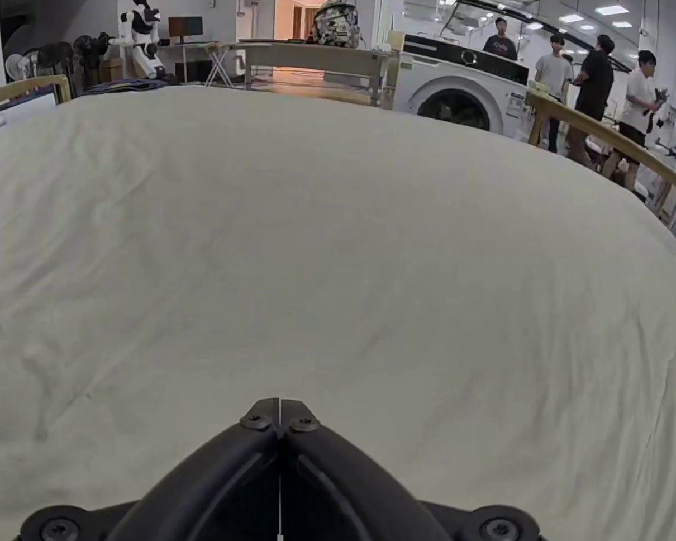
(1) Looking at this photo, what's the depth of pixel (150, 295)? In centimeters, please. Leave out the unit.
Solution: 20.2
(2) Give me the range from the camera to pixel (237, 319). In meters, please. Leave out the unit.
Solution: 0.202
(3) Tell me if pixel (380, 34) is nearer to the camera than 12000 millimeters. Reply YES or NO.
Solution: YES
